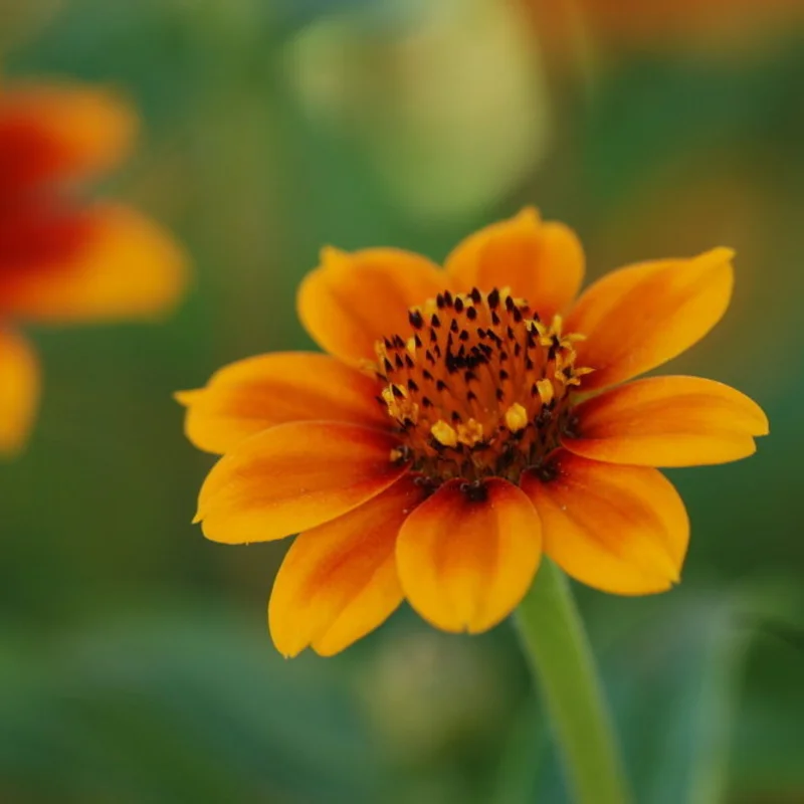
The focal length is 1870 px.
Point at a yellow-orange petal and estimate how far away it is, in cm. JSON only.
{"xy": [278, 398], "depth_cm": 14.1}
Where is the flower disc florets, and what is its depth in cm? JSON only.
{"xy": [476, 387], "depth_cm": 13.9}
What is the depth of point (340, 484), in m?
0.132
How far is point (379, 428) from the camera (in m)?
0.142
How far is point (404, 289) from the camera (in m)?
0.150
